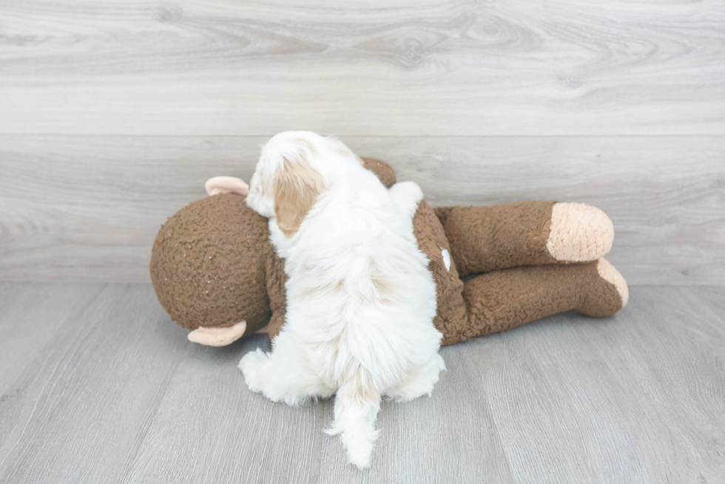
Quick one: depth of the brown stuffed animal at (454,239) (centimeters)? Reply in plain English.
=> Roughly 67.1 cm from the viewpoint.
How far back from the lens is pixel (12,135) (centimeters)? Reply in plain English.
=> 71.3 cm or so.
What is the distance between the camera and pixel (631,109) (centimeters)? Reply in plain English.
=> Around 68.5 cm.
Pixel (569,293): less than 140 cm from camera? (yes/no)
=> Yes
Could you estimate how far pixel (513,119) is from the camera (centimeters)? Reply in plain English.
=> Pixel (513,119) sits about 68.8 cm away.
